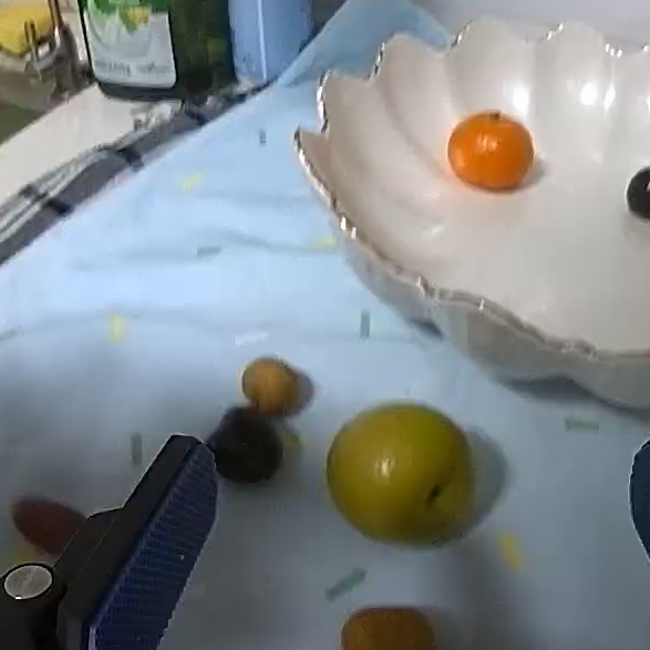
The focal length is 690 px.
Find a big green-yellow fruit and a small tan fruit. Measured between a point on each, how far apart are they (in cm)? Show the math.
Big green-yellow fruit: at (401, 472), depth ≈ 19.7 cm
Small tan fruit: at (268, 385), depth ≈ 25.1 cm
Offset in the image plane ≈ 5.4 cm
Depth offset = 25.1 - 19.7 = 5.4 cm
Total distance = sqrt(offset in the image plane^2 + depth offset^2) = sqrt(5.4^2 + 5.4^2) = 7.6 cm
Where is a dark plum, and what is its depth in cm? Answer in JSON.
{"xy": [246, 446], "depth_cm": 22.4}
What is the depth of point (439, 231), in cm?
34.2
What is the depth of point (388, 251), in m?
0.310
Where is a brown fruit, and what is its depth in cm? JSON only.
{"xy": [388, 642], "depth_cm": 17.2}
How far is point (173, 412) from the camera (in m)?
0.254
